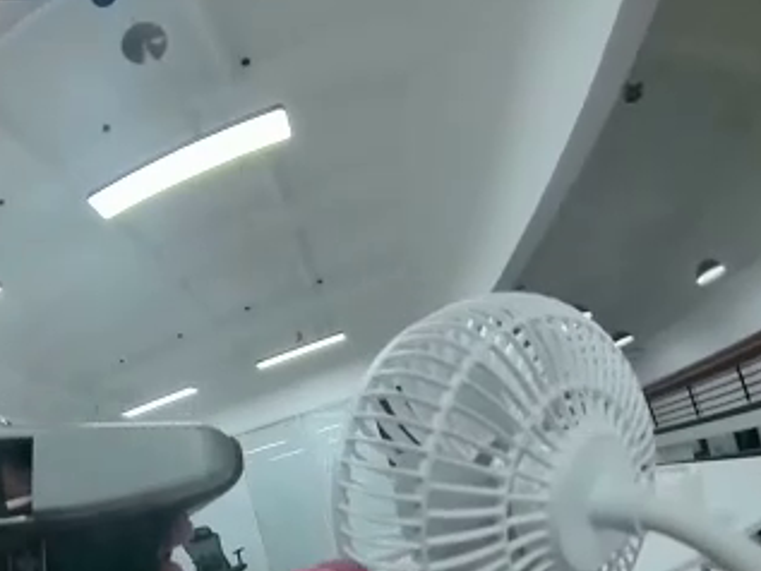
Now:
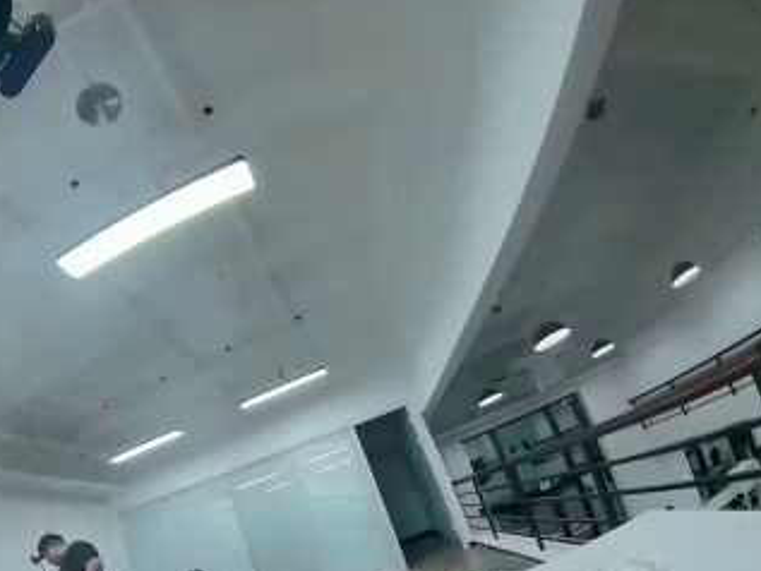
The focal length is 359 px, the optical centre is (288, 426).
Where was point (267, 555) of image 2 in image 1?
[273, 521]
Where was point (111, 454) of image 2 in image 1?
[124, 408]
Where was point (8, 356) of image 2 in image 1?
[28, 300]
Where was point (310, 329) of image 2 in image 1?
[331, 294]
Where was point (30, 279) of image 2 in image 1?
[55, 222]
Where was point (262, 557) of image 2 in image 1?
[268, 522]
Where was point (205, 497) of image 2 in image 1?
hidden
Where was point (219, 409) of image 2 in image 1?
[234, 369]
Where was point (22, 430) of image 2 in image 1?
[37, 381]
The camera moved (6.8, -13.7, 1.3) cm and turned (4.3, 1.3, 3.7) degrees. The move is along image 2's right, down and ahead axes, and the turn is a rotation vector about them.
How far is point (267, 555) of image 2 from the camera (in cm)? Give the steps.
Same point in image 1: (273, 521)
Lens distortion: small
Corrected for the turn = (273, 521) rotated by (-4.3, -1.3, -3.7) degrees = (272, 552)
Disparity in x = 272 - 267 = 5 px, too small to triangulate
Estimated depth ~ 516.0 cm
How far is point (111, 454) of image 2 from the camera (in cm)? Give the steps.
Same point in image 1: (124, 408)
Lens distortion: too large to triangulate
Estimated depth ~ 555.1 cm
